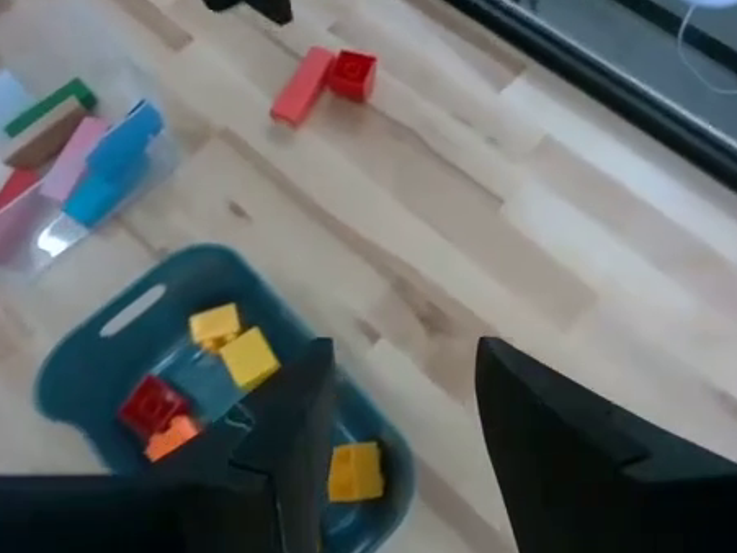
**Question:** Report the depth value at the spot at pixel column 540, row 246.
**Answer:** 407 mm.

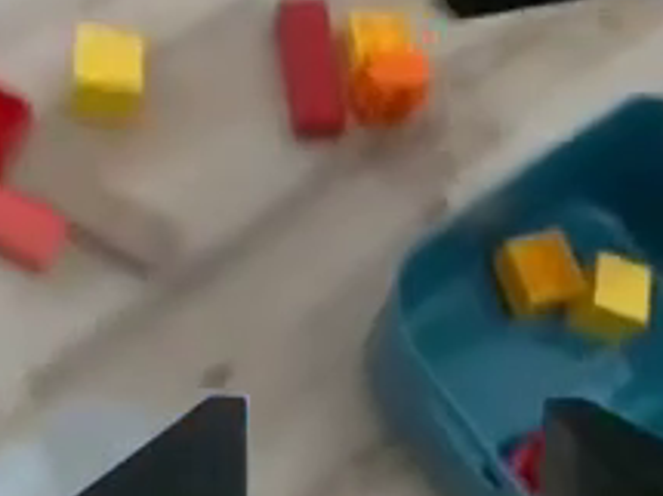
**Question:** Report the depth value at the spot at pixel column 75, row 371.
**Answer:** 418 mm.

